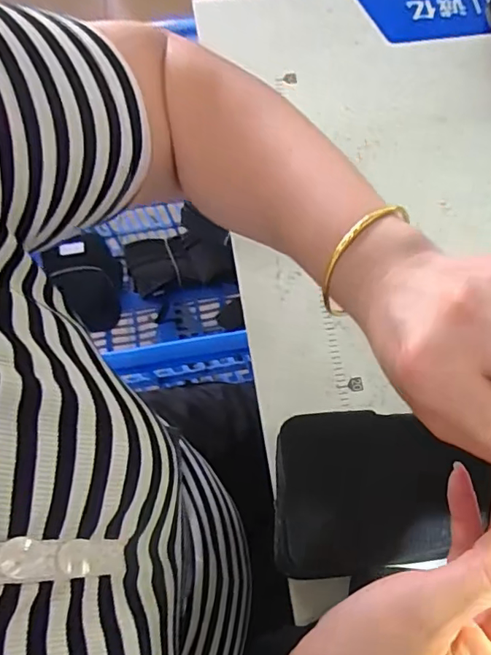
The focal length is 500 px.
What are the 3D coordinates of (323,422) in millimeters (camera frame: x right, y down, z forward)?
(53, 65, 320)

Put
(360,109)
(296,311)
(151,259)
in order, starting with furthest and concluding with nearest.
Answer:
(151,259) → (360,109) → (296,311)

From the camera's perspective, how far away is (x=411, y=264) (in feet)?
0.727

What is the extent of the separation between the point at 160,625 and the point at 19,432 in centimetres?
10.7

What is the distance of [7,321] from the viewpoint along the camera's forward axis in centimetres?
24.5

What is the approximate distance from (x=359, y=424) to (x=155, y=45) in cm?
23.7

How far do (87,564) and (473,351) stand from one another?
0.586ft

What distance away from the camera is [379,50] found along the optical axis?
0.516m

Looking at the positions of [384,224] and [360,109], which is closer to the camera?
[384,224]

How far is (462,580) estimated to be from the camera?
14.2cm

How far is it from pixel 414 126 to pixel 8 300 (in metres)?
0.384

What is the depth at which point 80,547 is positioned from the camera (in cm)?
21.6

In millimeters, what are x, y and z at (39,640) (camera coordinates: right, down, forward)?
(-76, 120, 192)

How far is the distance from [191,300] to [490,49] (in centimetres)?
69.8

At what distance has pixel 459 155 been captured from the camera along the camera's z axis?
0.478 metres

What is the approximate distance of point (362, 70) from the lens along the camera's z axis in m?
0.515

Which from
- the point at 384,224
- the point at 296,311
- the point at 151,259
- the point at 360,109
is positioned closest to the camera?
the point at 384,224

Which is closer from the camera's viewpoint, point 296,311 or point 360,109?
point 296,311

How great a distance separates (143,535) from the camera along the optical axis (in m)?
0.241

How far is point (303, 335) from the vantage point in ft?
1.323

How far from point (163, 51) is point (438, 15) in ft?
1.119

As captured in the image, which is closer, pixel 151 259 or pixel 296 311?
pixel 296 311

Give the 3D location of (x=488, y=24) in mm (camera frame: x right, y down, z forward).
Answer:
(240, -276, 516)
